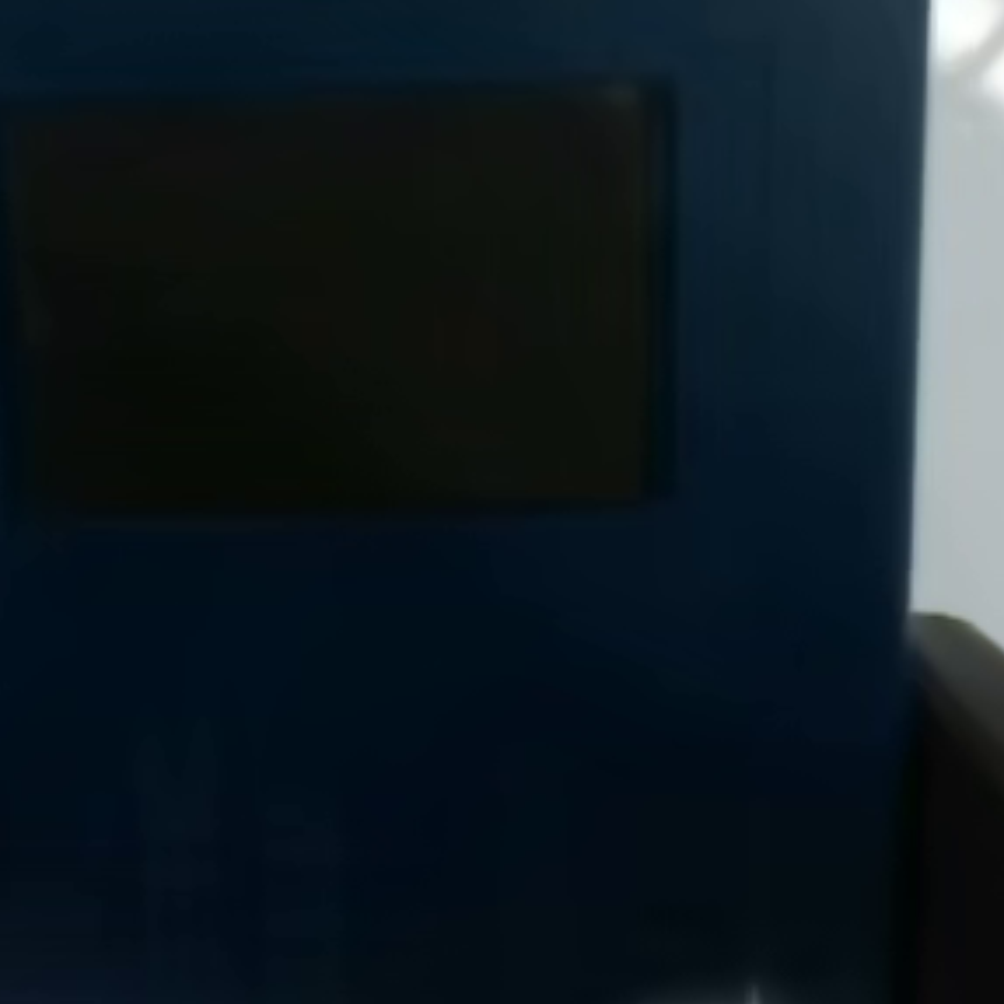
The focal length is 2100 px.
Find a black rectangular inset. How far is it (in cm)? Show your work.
Position in the image: (295, 306)
Endpoints: (13, 315), (656, 295)
Size in pixels = sqrt((656 - 13)**2 + (315 - 295)**2) = 643 px
Physical size ~ 2.9 cm
Depth = focal length * physical size / size in pixels = 2100 * 2.9 / 643 = 9.5 cm
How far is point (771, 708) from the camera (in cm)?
10.0
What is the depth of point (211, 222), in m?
0.096
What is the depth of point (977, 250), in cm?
17.7
